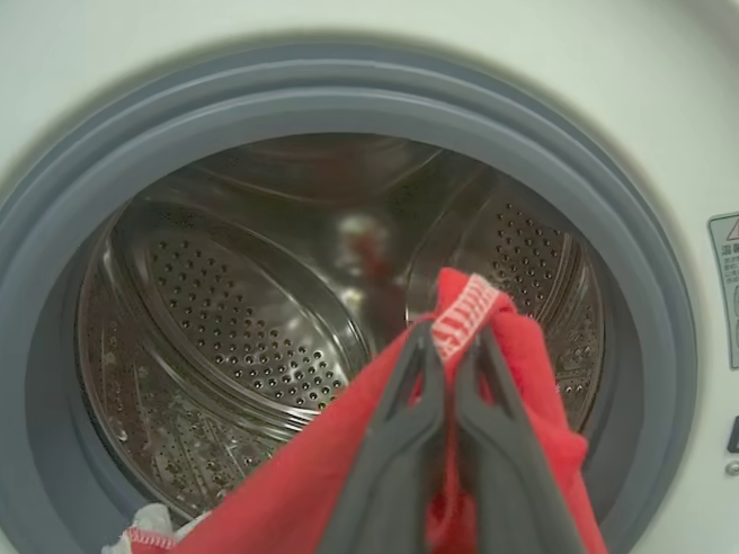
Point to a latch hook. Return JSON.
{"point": null}
